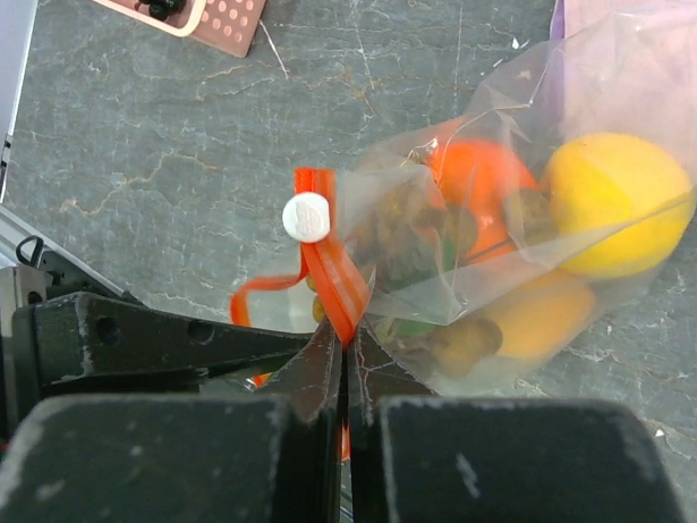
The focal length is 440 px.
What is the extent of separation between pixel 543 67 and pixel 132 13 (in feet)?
1.117

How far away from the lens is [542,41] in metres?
0.322

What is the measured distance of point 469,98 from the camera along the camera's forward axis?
346mm

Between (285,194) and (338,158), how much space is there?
2.53 inches

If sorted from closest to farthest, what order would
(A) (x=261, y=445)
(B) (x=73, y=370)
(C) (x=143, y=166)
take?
(A) (x=261, y=445)
(B) (x=73, y=370)
(C) (x=143, y=166)

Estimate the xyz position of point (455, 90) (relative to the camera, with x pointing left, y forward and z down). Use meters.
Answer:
(-0.085, 0.351, -0.136)

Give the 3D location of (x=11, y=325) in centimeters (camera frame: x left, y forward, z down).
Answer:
(8.0, 10.4, 1.5)

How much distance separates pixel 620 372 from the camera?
1.034 ft

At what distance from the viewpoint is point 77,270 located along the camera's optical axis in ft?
1.791

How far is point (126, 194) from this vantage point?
20.16 inches

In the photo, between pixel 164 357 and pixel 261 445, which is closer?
pixel 261 445

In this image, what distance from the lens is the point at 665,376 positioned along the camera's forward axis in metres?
0.304

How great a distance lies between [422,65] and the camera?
0.360m

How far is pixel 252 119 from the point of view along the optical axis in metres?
0.432

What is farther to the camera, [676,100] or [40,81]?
[40,81]

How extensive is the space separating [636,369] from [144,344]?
1.076 feet

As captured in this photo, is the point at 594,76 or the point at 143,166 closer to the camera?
the point at 594,76

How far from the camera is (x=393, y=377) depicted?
88mm

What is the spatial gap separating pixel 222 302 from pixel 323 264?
364 mm

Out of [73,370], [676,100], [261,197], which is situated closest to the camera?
[73,370]

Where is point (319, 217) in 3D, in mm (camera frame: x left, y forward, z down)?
(8, 121, -12)

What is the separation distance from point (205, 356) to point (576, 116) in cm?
30.5

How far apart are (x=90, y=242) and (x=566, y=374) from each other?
0.541 metres
